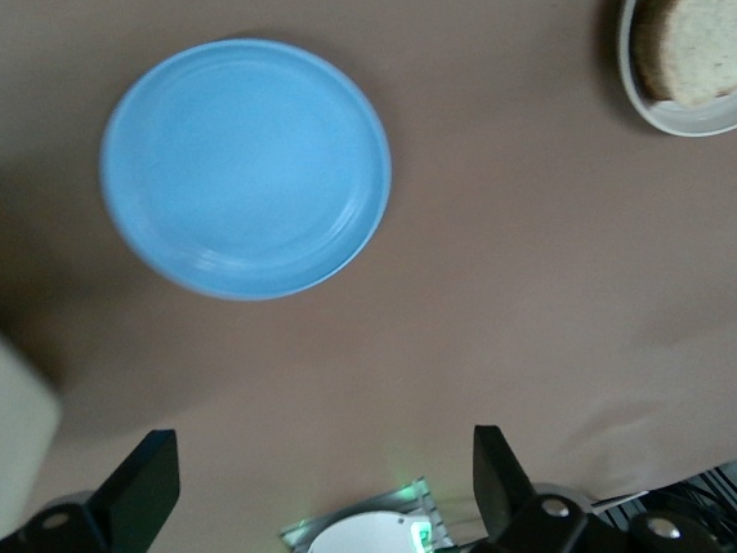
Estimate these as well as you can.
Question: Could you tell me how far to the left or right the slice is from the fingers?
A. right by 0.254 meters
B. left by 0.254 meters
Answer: A

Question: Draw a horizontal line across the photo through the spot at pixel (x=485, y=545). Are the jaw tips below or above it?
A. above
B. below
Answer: A

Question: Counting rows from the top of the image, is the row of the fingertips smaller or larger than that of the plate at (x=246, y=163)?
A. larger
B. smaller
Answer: A

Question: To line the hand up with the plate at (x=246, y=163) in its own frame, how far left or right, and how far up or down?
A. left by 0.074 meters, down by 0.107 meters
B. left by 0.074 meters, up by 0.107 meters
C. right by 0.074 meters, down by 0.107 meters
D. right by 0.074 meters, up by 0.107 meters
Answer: B

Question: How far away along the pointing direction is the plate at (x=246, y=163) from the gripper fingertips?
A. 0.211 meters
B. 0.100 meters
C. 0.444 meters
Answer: A

